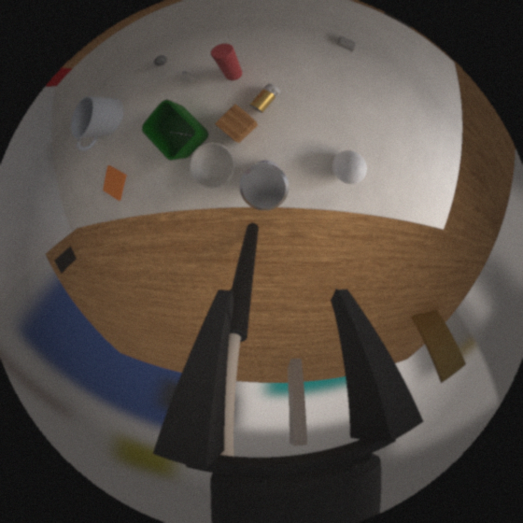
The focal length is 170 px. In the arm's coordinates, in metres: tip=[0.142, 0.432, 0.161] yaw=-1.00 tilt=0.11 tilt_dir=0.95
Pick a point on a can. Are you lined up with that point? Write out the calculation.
Can: at (264, 186)
Going straight down, the gripper lands at: (274, 199)
Offset right in the picture ≈ -0.016 m
Offset up in the picture ≈ 0.049 m
Picture right, in the arm's axes = (cos(yaw), sin(yaw)) = (cos(-1.00), sin(-1.00)) = (0.540, -0.841)
Picture up, in the arm's axes = (-sin(yaw), cos(yaw)) = (0.841, 0.540)
Move = offset right × picture right + offset up × picture up = -0.016 × (0.540, -0.841) + 0.049 × (0.841, 0.540) = (0.033, 0.040) m
Goal = tip + move = (0.142, 0.432) + (0.033, 0.040) = (0.175, 0.472) m
Length of the move = √(0.033² + 0.040²) = 0.052 m
Lined up (within 0.02 m)? 0.052 ≥ 0.02, so no
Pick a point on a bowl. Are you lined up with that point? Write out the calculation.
Bowl: at (212, 165)
Going straight down, the gripper lands at: (274, 199)
Offset right in the picture ≈ -0.111 m
Offset up in the picture ≈ 0.066 m
Picture right, in the arm's axes = (cos(yaw), sin(yaw)) = (cos(-1.00), sin(-1.00)) = (0.540, -0.841)
Picture up, in the arm's axes = (-sin(yaw), cos(yaw)) = (0.841, 0.540)
Move = offset right × picture right + offset up × picture up = -0.111 × (0.540, -0.841) + 0.066 × (0.841, 0.540) = (-0.004, 0.129) m
Goal = tip + move = (0.142, 0.432) + (-0.004, 0.129) = (0.138, 0.561) m
Length of the move = √((-0.004)² + 0.129²) = 0.129 m
Lined up (within 0.02 m)? 0.129 ≥ 0.02, so no
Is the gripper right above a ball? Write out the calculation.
Ball: at (349, 167)
Going straight down, the gripper lands at: (274, 199)
Offset right in the picture ≈ 0.112 m
Offset up in the picture ≈ 0.079 m
Picture right, in the arm's axes = (cos(yaw), sin(yaw)) = (cos(-1.00), sin(-1.00)) = (0.540, -0.841)
Picture up, in the arm's axes = (-sin(yaw), cos(yaw)) = (0.841, 0.540)
Move = offset right × picture right + offset up × picture up = 0.112 × (0.540, -0.841) + 0.079 × (0.841, 0.540) = (0.127, -0.052) m
Goal = tip + move = (0.142, 0.432) + (0.127, -0.052) = (0.269, 0.380) m
Length of the move = √(0.127² + (-0.052)²) = 0.137 m
Lined up (within 0.02 m)? 0.137 ≥ 0.02, so no
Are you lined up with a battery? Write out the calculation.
Battery: at (264, 97)
Going straight down, the gripper lands at: (274, 199)
Offset right in the picture ≈ -0.020 m
Offset up in the picture ≈ 0.183 m
Picture right, in the arm's axes = (cos(yaw), sin(yaw)) = (cos(-1.00), sin(-1.00)) = (0.540, -0.841)
Picture up, in the arm's axes = (-sin(yaw), cos(yaw)) = (0.841, 0.540)
Move = offset right × picture right + offset up × picture up = -0.020 × (0.540, -0.841) + 0.183 × (0.841, 0.540) = (0.143, 0.116) m
Goal = tip + move = (0.142, 0.432) + (0.143, 0.116) = (0.285, 0.548) m
Length of the move = √(0.143² + 0.116²) = 0.184 m
Lined up (within 0.02 m)? 0.184 ≥ 0.02, so no
